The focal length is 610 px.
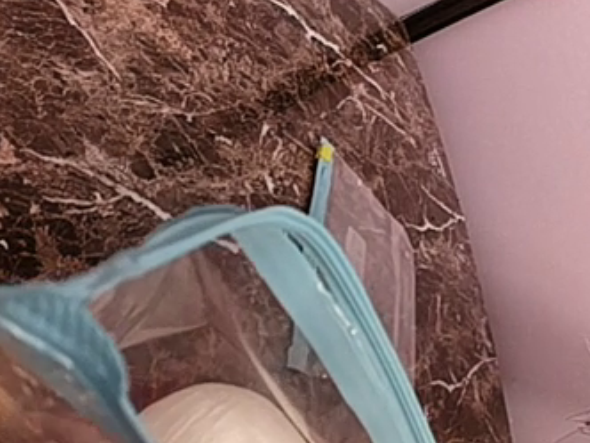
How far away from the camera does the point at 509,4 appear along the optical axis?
81.9 cm

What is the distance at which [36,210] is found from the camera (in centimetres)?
26.2

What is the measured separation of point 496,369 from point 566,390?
0.117 metres

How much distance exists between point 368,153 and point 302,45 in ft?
0.385

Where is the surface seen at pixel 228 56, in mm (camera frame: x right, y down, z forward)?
(-47, -121, 434)

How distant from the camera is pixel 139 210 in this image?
1.031 feet

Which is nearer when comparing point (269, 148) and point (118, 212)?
point (118, 212)

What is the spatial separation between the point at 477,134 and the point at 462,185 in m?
0.076

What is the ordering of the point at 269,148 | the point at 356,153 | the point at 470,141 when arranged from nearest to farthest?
the point at 269,148
the point at 356,153
the point at 470,141

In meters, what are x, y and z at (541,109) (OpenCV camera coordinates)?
(0.333, -0.155, 0.774)

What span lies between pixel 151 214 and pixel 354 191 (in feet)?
0.762

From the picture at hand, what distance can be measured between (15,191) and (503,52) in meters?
0.740

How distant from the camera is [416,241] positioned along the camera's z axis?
59.2 cm

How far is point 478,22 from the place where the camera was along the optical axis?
84.7cm

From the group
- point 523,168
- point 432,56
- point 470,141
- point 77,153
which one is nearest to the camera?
point 77,153

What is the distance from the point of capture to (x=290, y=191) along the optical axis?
0.438 metres

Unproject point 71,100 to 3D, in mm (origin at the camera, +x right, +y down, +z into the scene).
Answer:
(-116, -65, 302)

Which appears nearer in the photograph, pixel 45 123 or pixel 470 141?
pixel 45 123

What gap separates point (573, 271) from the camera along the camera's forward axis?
71.9 centimetres

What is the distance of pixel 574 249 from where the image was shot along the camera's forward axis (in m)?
0.721

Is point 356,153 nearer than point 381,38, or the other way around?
point 356,153

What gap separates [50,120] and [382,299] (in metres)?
0.303

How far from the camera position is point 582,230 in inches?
28.32
